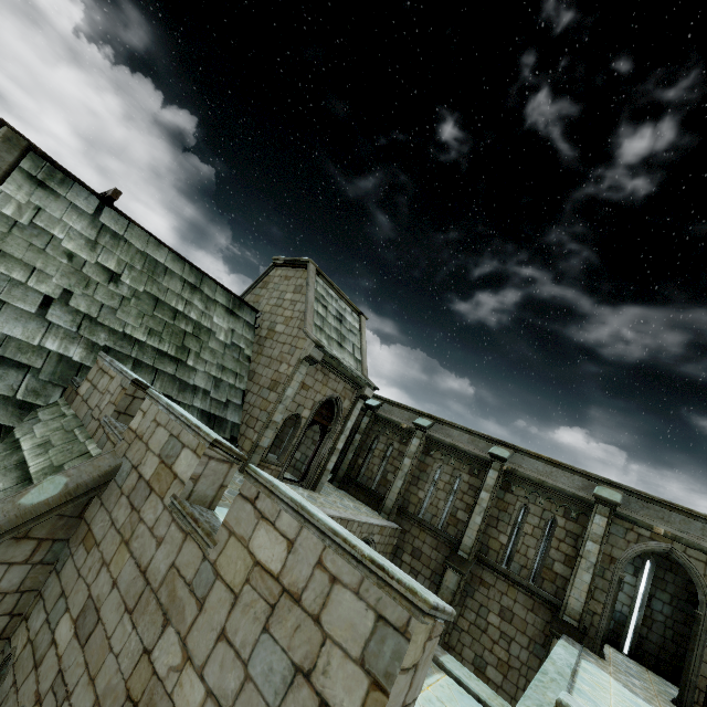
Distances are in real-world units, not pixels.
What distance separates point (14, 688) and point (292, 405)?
8647 millimetres

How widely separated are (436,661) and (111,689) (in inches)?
177

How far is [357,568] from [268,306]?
1306cm

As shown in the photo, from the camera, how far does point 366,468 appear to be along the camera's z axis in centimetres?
1805

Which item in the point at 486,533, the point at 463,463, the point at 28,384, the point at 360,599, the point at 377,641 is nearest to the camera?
the point at 377,641

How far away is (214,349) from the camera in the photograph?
491 inches

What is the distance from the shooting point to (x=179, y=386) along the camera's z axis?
1087cm

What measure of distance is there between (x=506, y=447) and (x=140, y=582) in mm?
13983

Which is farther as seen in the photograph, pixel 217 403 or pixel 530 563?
pixel 530 563

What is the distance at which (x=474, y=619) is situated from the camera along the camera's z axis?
42.6ft

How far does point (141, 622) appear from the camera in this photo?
387 cm

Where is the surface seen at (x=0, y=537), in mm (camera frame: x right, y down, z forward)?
(-4641, 2419, 4648)

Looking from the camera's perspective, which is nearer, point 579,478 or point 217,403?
point 217,403

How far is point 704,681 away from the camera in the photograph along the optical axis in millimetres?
9602

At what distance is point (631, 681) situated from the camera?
9.95 m

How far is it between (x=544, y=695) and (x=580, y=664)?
4.49 metres

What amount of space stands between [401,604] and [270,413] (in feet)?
32.0

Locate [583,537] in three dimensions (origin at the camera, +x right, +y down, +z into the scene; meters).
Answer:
(7.93, 6.33, 12.17)

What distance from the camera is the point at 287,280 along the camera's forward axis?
590 inches

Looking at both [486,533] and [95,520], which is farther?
[486,533]

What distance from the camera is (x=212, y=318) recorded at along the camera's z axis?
1279 cm

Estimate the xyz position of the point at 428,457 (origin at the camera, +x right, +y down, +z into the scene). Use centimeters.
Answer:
(350, 490, 1661)

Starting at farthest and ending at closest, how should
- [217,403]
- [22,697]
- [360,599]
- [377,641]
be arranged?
1. [217,403]
2. [22,697]
3. [360,599]
4. [377,641]
